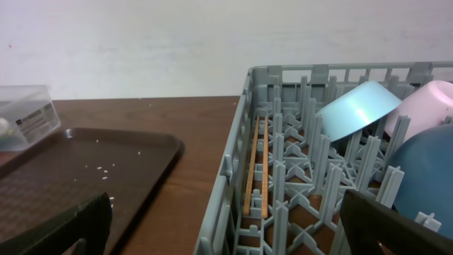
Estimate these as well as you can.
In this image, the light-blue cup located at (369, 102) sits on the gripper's right.
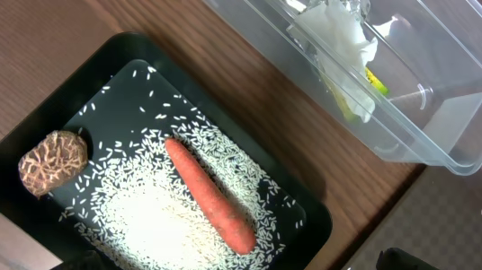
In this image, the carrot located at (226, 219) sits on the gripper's left.
